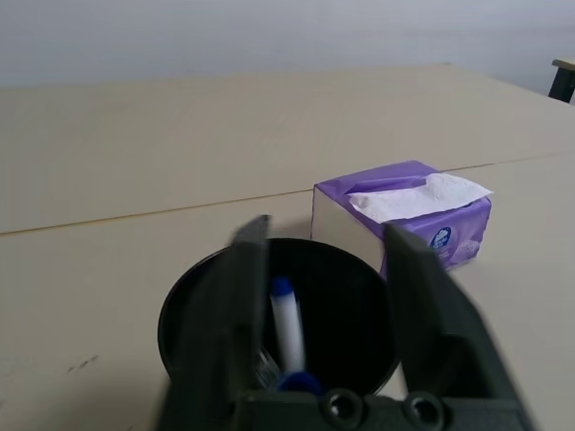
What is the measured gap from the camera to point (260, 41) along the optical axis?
971mm

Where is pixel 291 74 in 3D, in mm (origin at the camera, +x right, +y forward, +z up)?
(10, 840, 305)

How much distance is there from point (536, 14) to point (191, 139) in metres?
1.275

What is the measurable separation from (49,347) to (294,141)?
376 millimetres

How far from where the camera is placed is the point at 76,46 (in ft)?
2.771

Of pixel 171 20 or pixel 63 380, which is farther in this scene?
pixel 171 20

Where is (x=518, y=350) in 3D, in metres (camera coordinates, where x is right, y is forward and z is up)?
(0.154, 0.255, -0.089)

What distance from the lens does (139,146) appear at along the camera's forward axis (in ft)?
1.697

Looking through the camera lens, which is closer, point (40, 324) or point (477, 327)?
point (477, 327)

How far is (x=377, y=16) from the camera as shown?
1047 millimetres

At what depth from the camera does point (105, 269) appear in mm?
316

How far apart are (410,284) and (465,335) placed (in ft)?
0.067

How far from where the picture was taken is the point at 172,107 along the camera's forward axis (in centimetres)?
65.0

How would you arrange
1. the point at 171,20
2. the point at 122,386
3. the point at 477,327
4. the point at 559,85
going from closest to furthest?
1. the point at 477,327
2. the point at 122,386
3. the point at 171,20
4. the point at 559,85

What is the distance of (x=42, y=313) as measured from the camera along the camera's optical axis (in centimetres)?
27.6

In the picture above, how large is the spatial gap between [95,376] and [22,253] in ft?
0.526

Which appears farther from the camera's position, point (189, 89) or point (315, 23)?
point (315, 23)

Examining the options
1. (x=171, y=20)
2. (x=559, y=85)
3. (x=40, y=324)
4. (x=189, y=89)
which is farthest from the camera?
(x=559, y=85)

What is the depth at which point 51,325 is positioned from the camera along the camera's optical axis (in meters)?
0.267

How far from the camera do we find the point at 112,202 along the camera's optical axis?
0.401m

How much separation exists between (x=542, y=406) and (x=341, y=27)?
1.011 m

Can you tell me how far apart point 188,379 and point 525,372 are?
0.248m

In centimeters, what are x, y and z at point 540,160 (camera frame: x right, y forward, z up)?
(32.7, 49.5, 7.2)
